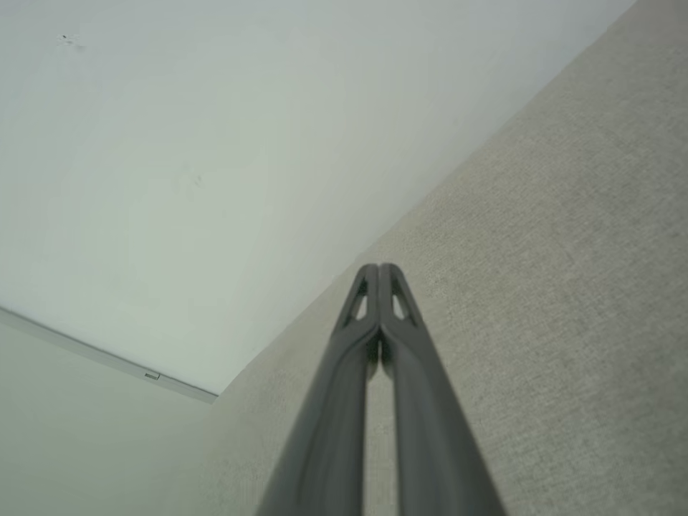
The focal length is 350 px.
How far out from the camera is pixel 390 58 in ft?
1.68

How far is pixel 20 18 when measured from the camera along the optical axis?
528mm

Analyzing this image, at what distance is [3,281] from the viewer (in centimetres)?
85.8

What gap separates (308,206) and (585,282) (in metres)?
0.54

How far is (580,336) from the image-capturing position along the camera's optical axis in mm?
167

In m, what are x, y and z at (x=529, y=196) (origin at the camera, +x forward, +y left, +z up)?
(0.255, -0.141, 0.047)

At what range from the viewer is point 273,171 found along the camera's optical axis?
639mm

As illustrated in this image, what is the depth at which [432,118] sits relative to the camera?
0.55 metres

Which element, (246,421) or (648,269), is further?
(246,421)

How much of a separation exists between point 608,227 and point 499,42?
16.69 inches

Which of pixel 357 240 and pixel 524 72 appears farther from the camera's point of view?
pixel 357 240

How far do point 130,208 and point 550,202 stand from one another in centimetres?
73.8

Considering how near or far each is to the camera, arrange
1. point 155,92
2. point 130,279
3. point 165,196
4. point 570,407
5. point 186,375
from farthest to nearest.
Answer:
point 186,375 → point 130,279 → point 165,196 → point 155,92 → point 570,407

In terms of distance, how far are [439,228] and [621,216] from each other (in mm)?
174

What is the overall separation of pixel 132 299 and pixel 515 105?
0.90 metres

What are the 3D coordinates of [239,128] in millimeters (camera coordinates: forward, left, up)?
(599, 173, 215)

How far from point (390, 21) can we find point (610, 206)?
431mm

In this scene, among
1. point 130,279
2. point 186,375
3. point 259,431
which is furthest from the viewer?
point 186,375

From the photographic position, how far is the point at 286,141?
60.3 centimetres

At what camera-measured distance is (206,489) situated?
455 mm

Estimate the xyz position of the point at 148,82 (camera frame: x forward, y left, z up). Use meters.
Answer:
(0.568, 0.305, 0.276)

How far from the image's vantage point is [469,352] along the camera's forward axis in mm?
220

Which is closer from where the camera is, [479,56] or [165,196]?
[479,56]
